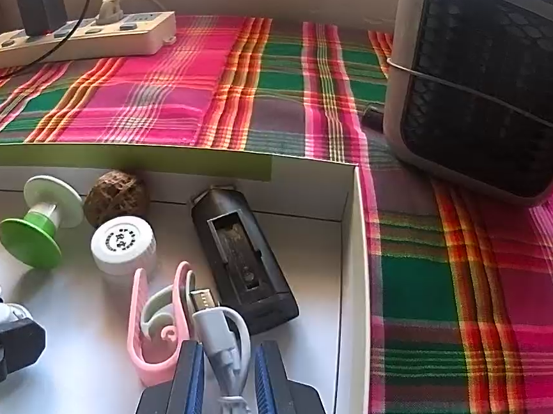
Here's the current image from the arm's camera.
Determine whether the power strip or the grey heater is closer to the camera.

grey heater

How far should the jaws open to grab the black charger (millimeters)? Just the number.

24

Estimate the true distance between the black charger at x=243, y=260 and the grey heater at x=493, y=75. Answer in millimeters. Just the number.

151

